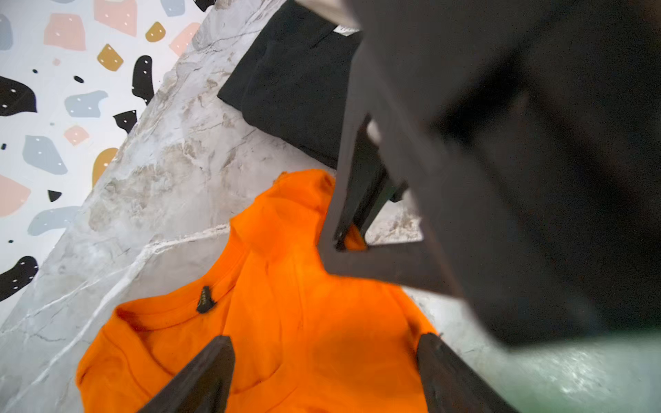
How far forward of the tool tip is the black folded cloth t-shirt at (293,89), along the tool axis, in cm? Approximately 17.5 centimeters.
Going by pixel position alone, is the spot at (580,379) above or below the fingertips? Below.
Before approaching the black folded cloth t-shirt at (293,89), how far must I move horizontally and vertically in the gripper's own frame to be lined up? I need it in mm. Left 31 millimeters, then up 86 millimeters.
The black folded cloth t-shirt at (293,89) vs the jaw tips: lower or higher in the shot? Higher.
